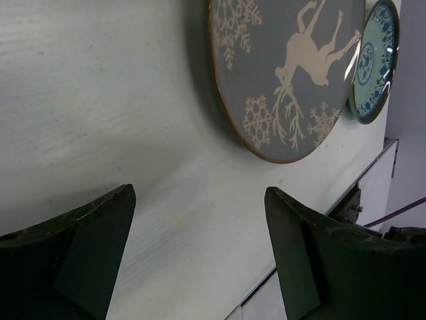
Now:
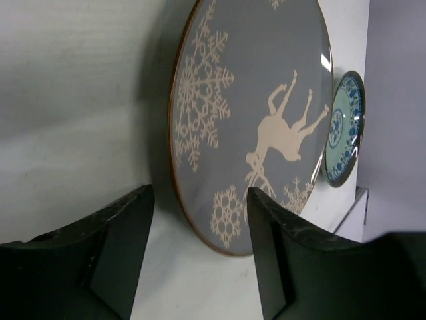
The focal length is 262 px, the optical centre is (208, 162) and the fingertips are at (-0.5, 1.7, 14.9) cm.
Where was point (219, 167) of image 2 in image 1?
[251, 73]
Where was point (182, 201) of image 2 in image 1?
[220, 91]
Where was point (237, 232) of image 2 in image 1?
[266, 140]
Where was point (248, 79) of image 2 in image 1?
out of view
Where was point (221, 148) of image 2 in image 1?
[253, 55]
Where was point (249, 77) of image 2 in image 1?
out of view
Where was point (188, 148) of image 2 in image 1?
[224, 43]
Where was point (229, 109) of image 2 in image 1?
[260, 16]
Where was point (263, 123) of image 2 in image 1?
[292, 39]
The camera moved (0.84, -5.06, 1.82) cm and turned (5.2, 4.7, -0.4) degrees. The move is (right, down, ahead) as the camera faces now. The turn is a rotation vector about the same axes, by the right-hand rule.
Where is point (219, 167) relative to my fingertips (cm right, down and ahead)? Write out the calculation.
Same point in image 1: (251, 73)
Lens distortion: small
Without the rotation = (251, 73) rotated by (-5.2, -4.7, 0.4) degrees = (229, 100)
Disparity in y = 100 - 167 = -67 px
Pixels from centre = 100 - 162 = -62 px
Depth = (focal length * move down - pixels from centre * move ahead) / disparity = (262 * (-5.06) - (-62) * 1.82) / (-67) = (-1325.72 - (-112.84)) / (-67) = -1212.88 / (-67) = 18.1 cm
Right of the camera = (x - centre x) * depth / focal length = (219 - 208) * 18.1 / 262 = 0.8 cm
Down from the camera = (y - centre y) * depth / focal length = (167 - 162) * 18.1 / 262 = 0.3 cm
From the fingertips = (right, down, depth) - fingertips = (0.8, 0.3, 18.1) - (-0.5, 1.7, 14.9) = (1.3, -1.4, 3.2) cm
Between the fingers? no
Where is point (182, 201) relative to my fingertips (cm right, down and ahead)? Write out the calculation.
Same point in image 1: (220, 91)
Lens distortion: small
Without the rotation = (220, 91) rotated by (-5.2, -4.7, 0.4) degrees = (199, 116)
Disparity in y = 116 - 201 = -85 px
Pixels from centre = 116 - 162 = -46 px
Depth = (focal length * move down - pixels from centre * move ahead) / disparity = (262 * (-5.06) - (-46) * 1.82) / (-85) = (-1325.72 - (-83.72)) / (-85) = -1242 / (-85) = 14.6 cm
Right of the camera = (x - centre x) * depth / focal length = (182 - 208) * 14.6 / 262 = -1.4 cm
Down from the camera = (y - centre y) * depth / focal length = (201 - 162) * 14.6 / 262 = 2.2 cm
From the fingertips = (right, down, depth) - fingertips = (-1.4, 2.2, 14.6) - (-0.5, 1.7, 14.9) = (-0.9, 0.5, -0.3) cm
Between the fingers? yes
